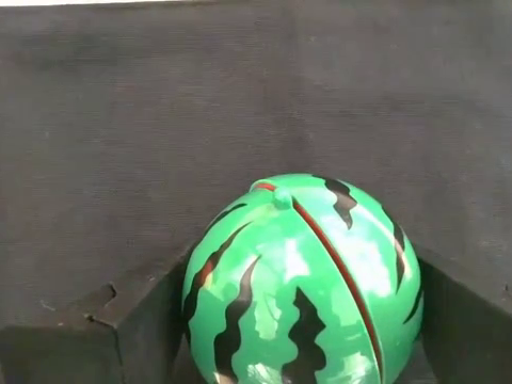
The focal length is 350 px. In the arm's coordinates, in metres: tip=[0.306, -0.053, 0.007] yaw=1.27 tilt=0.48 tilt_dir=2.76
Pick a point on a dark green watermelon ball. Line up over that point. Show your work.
Dark green watermelon ball: at (301, 280)
Spot straight below the gripper: (303, 253)
Gap right in the picture ≈ -0.006 m
Gap up in the picture ≈ -0.003 m
Picture right, in the arm's axes = (cos(yaw), sin(yaw)) = (cos(1.27), sin(1.27)) = (0.296, 0.955)
Picture up, in the arm's axes = (-sin(yaw), cos(yaw)) = (-0.955, 0.296)
Move = gap right × picture right + gap up × picture up = -0.006 × (0.296, 0.955) + (-0.003) × (-0.955, 0.296) = (0.001, -0.007) m
Goal = tip + move = (0.306, -0.053) + (0.001, -0.007) = (0.307, -0.060) m
Length of the move = √(0.001² + (-0.007)²) = 0.007 m
Lined up before the move (within 0.02 m)? 0.007 < 0.02, so yes
